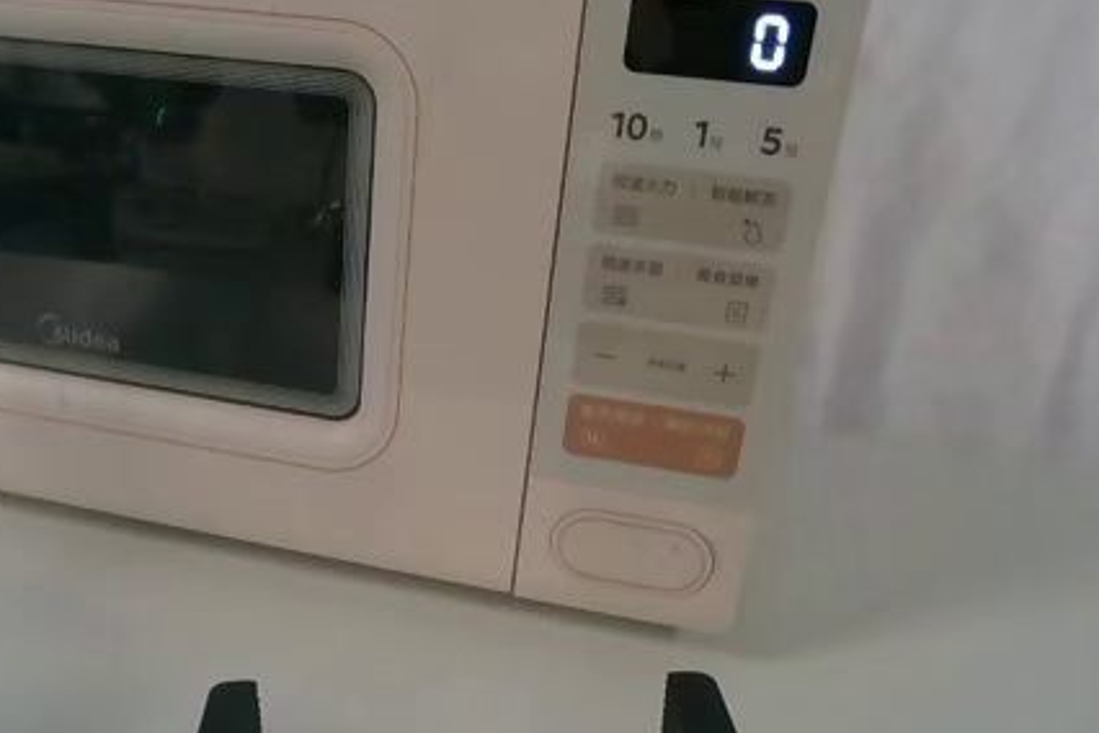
The button near (638, 551) — real length?
0.057 meters.
Where along the depth axis is the button near (638, 551), counting from the camera?
0.362 meters.
